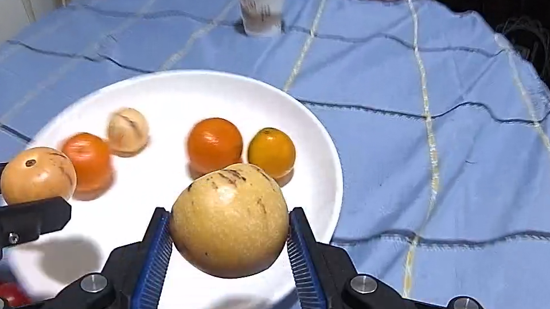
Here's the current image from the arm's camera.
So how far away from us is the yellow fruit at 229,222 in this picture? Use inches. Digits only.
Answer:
4
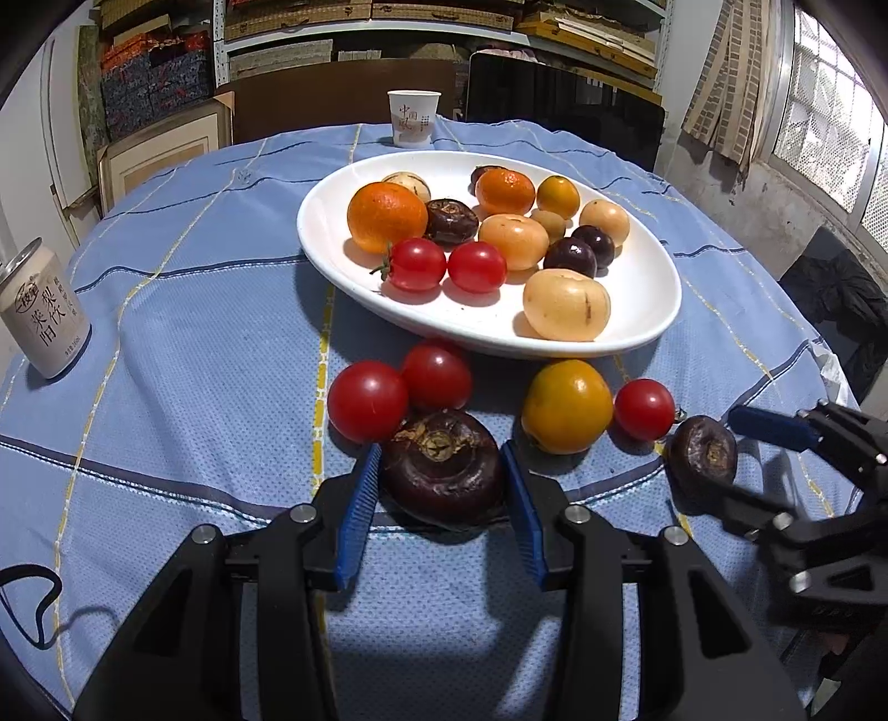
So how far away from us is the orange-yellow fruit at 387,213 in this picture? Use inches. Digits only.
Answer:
7
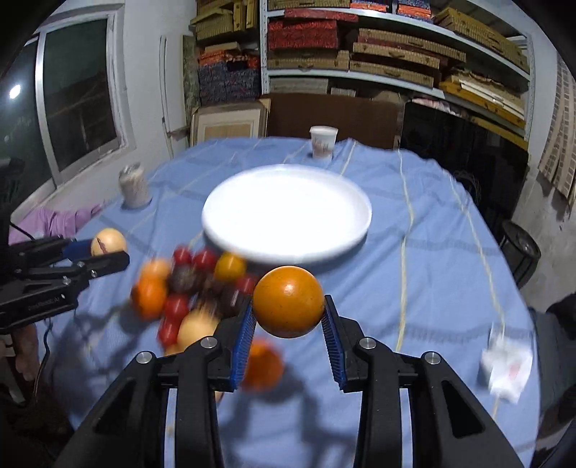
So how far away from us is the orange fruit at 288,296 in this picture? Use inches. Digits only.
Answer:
4
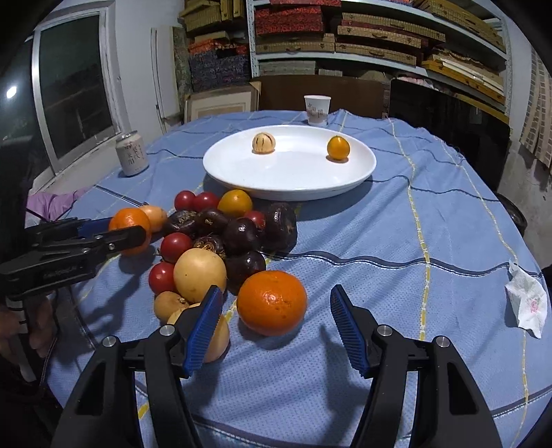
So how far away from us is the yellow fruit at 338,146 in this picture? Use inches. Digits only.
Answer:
12
